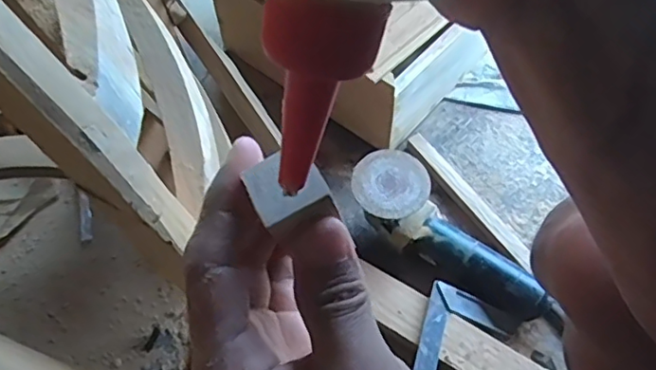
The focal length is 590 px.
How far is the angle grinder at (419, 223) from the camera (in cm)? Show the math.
Opposite edges: (365, 155), (527, 320)
Real size: about 29.6 cm
Apparent size = sqrt((527 - 365)^2 + (320 - 155)^2) = 231 px
Depth = focal length * real size / apparent size = 590 * 29.6 / 231 = 75.6 cm
